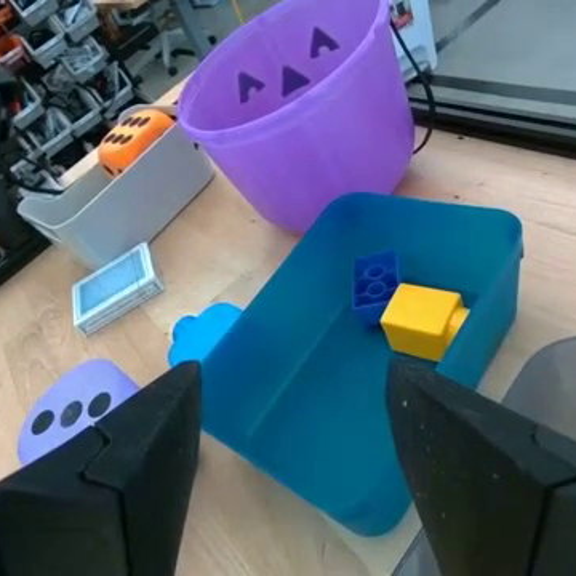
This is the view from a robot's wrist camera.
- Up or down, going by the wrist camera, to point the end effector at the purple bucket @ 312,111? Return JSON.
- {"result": "up"}
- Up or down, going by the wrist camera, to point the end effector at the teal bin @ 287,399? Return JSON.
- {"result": "down"}
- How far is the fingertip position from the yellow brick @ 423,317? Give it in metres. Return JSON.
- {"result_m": 0.212}
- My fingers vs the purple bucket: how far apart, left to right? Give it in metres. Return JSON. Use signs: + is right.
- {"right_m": 0.034}
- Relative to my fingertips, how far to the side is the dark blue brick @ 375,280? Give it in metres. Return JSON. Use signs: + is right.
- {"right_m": 0.078}
